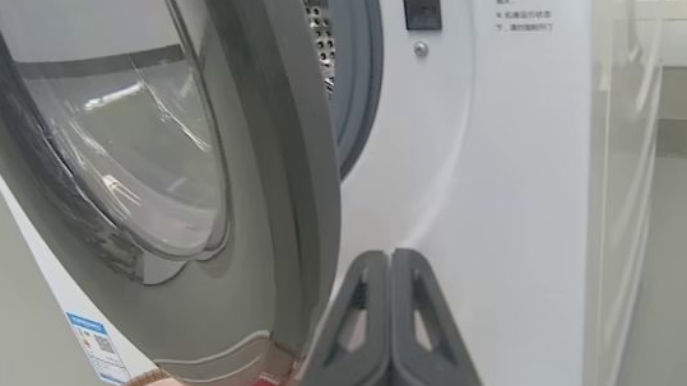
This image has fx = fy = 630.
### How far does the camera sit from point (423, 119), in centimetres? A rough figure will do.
Relative to the camera, point (423, 119) sits at a depth of 37 centimetres.

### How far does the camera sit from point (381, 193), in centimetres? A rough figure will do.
Relative to the camera, point (381, 193) sits at a depth of 42 centimetres.

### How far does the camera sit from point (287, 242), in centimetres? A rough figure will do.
Relative to the camera, point (287, 242) sits at a depth of 26 centimetres.

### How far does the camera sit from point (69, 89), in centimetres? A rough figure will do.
Relative to the camera, point (69, 89) sits at a depth of 48 centimetres.

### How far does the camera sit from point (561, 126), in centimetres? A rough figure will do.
Relative to the camera, point (561, 126) sits at a depth of 31 centimetres.

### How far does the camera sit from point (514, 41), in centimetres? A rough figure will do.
Relative to the camera, point (514, 41) sits at a depth of 30 centimetres.

